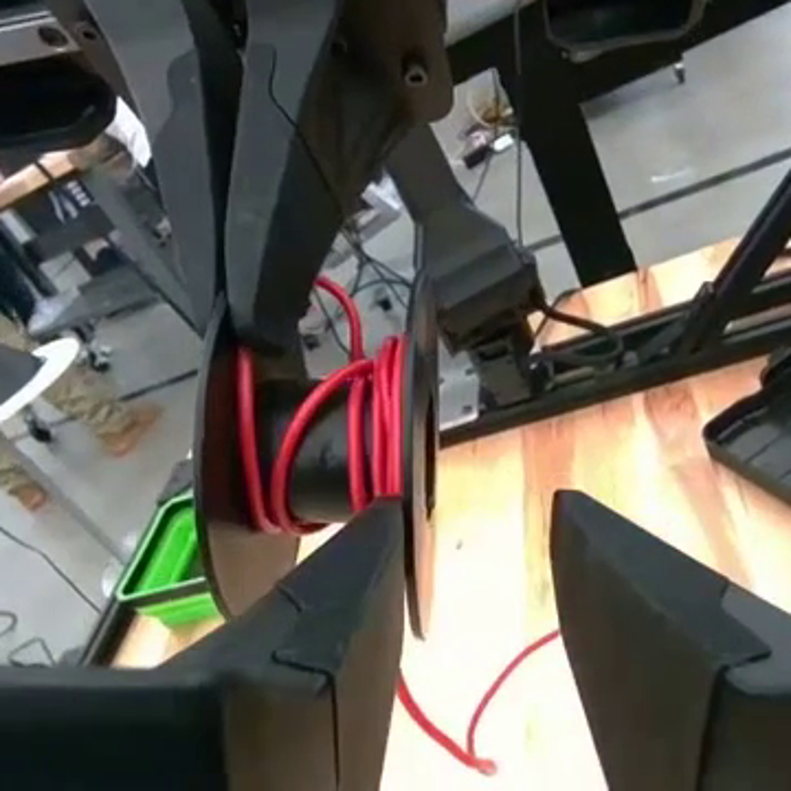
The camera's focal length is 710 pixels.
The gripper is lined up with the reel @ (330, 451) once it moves 2.7 cm left and 0.4 cm up.
